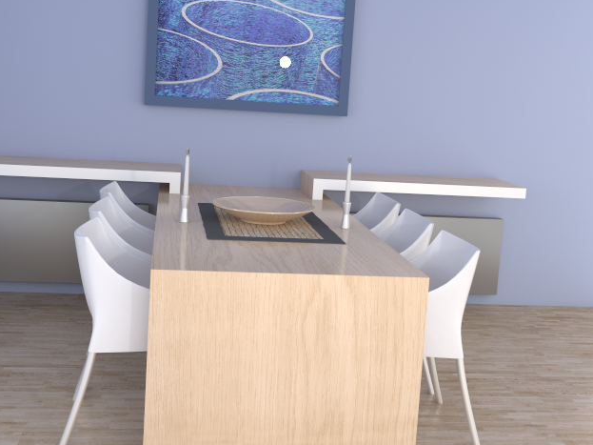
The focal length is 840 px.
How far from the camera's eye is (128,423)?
11.2ft

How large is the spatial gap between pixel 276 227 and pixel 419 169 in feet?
5.93

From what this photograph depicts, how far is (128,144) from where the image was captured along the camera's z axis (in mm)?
5147

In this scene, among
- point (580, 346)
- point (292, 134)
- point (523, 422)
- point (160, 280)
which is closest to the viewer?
point (160, 280)

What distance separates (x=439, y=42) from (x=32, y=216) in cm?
274

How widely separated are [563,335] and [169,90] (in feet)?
9.07

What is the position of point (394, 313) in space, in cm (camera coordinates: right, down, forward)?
(36, 33, 310)

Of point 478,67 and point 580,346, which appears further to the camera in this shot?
point 478,67

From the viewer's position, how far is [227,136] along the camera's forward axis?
5226 mm

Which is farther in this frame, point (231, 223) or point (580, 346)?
point (580, 346)

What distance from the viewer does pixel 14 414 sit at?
342cm

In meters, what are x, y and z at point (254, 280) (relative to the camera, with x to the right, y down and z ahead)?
(-0.15, 0.20, 3.00)

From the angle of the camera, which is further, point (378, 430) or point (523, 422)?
point (523, 422)

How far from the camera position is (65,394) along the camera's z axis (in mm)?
3653

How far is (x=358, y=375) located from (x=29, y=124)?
2890 millimetres

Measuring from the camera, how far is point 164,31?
196 inches

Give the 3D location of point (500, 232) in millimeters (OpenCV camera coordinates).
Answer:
(1324, 66, 5515)

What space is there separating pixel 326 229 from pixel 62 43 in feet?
7.09

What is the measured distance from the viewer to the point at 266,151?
5279 millimetres

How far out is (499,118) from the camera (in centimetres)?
546

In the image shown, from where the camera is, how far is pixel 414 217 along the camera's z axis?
421 cm

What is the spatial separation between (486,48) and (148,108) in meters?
2.18

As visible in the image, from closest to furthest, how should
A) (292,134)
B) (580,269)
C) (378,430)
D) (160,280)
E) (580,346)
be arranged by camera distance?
1. (160,280)
2. (378,430)
3. (580,346)
4. (292,134)
5. (580,269)
